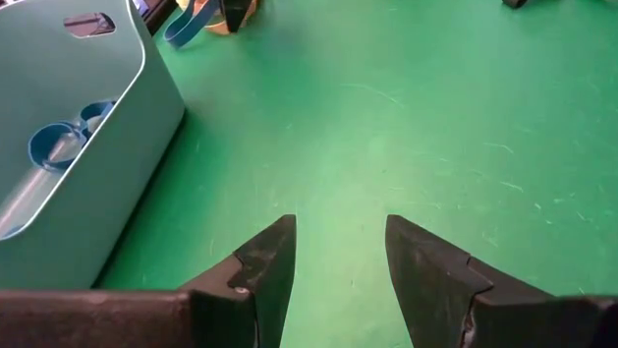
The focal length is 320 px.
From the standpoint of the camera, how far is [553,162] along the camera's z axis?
0.20 metres

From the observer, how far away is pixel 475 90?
25.7cm

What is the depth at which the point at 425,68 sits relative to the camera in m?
0.29

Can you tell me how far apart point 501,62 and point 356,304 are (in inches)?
9.20

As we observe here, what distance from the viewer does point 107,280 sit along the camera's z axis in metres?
0.24

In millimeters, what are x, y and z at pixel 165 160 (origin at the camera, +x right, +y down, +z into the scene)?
(-136, -13, 303)

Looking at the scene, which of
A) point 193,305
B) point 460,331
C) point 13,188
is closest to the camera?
point 193,305

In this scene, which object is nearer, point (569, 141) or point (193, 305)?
point (193, 305)

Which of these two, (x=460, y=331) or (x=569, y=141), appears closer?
(x=460, y=331)

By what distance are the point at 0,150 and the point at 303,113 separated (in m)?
0.30

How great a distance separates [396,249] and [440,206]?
12.8 cm

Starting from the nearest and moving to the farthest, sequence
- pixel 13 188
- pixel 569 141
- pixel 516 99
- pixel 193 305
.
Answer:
pixel 193 305 → pixel 569 141 → pixel 516 99 → pixel 13 188

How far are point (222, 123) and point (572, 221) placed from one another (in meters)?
0.28

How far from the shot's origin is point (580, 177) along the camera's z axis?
19.6cm

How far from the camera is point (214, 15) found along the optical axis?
1.376 ft

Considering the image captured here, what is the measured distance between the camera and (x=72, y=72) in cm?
34.5

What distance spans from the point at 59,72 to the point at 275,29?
0.24 m

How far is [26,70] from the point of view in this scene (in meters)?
0.33

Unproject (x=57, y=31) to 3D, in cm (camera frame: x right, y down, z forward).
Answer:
(-25.0, -14.1, 31.7)

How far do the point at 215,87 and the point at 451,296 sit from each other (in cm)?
33.8

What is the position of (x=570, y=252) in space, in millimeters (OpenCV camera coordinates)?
(145, 43, 173)

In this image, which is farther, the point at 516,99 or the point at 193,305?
the point at 516,99

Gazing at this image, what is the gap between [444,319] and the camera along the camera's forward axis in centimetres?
6.8
